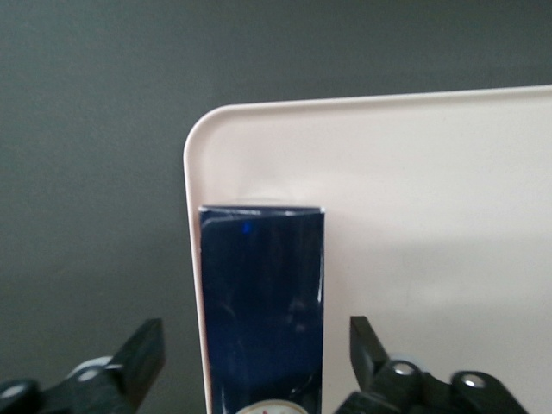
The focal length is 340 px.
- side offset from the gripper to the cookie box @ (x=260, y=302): Right 0.3 centimeters
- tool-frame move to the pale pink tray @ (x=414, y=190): Right 10.1 centimeters, up 5.6 centimeters, forward 6.4 centimeters
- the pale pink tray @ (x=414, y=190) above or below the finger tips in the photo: Above
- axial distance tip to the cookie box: 1.3 centimeters
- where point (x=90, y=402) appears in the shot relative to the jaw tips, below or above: Below
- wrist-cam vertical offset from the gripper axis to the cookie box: Up 0.3 centimeters
